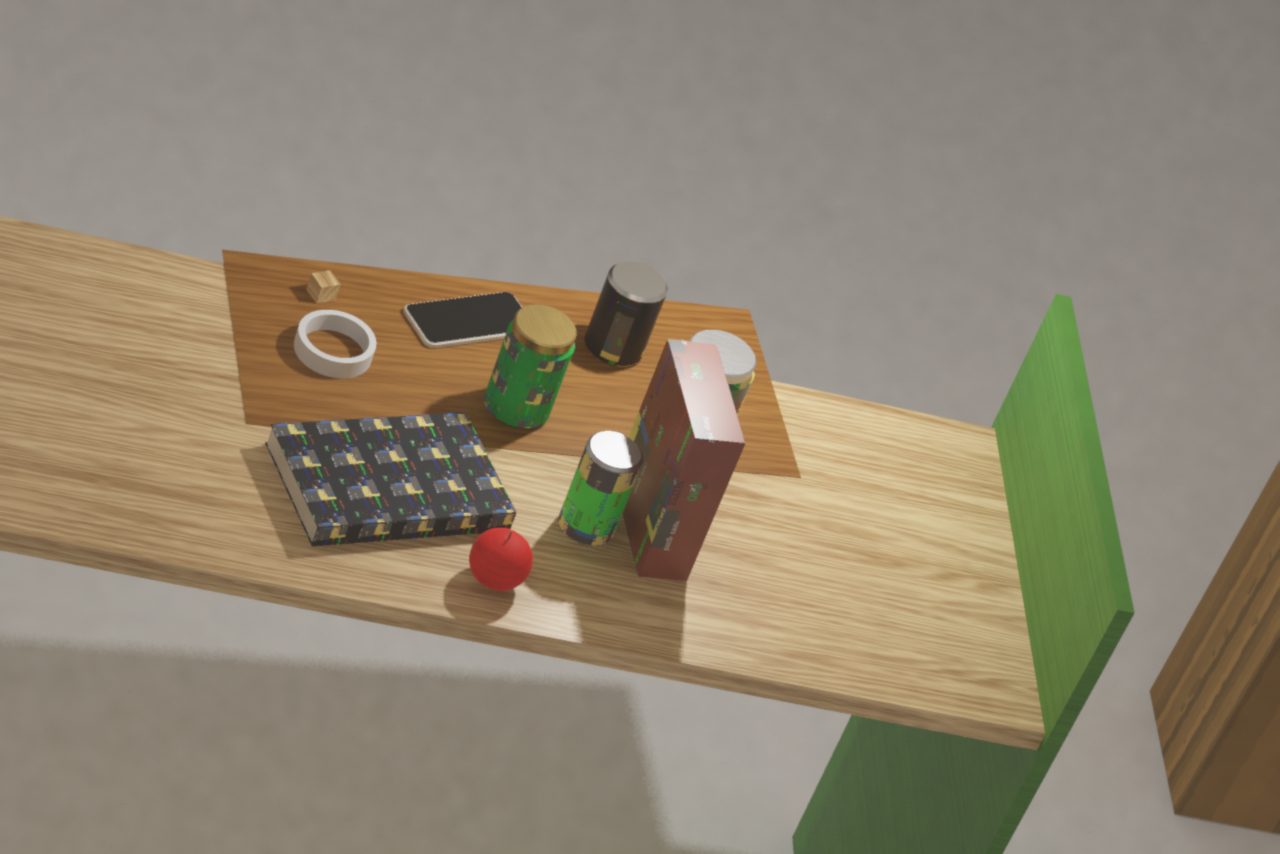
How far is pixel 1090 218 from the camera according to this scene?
6.038 metres

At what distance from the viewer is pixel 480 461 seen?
3775 mm

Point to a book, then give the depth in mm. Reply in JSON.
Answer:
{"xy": [389, 478], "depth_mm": 3709}

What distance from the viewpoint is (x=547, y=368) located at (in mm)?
3820

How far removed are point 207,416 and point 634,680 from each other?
3.978 feet

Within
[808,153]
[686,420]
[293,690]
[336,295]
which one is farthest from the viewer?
[808,153]

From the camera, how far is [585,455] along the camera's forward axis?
370.9 cm

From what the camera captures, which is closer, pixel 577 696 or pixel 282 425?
pixel 282 425

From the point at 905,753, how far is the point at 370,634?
2.828ft

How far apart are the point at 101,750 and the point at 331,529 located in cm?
91.2

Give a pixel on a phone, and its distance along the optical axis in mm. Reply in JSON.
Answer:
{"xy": [463, 319], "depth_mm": 3990}

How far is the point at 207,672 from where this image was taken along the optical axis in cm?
455.9

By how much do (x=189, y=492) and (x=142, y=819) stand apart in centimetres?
82.8

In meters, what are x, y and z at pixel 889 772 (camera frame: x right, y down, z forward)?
(0.319, 0.441, 4.285)

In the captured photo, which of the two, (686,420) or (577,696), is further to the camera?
(577,696)

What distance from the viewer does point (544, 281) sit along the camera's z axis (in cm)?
542.6

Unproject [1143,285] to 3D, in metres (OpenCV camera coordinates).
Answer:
(0.889, -0.250, 5.928)

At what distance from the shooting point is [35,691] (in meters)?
4.441

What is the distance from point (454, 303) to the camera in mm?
4007
